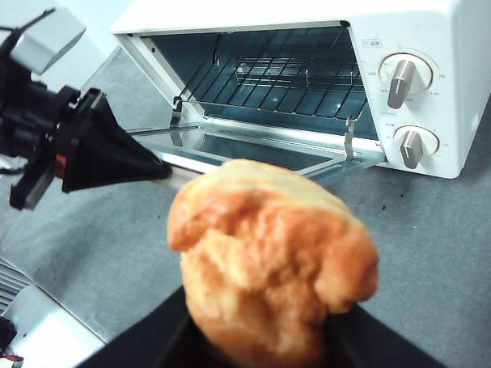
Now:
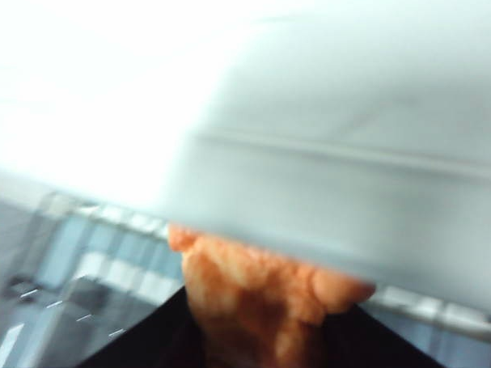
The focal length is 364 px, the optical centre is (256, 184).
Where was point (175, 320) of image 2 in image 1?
on the gripper
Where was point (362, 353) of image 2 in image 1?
on the gripper
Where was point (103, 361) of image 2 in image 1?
on the gripper
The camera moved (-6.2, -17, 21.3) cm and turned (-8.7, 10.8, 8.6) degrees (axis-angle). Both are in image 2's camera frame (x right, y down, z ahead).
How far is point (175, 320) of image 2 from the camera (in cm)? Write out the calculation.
Same point in image 1: it moves with the camera, so can't triangulate
Depth by eye ≈ 8.3 cm
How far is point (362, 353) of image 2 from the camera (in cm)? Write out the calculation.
Same point in image 1: it moves with the camera, so can't triangulate
Depth by eye ≈ 7.0 cm
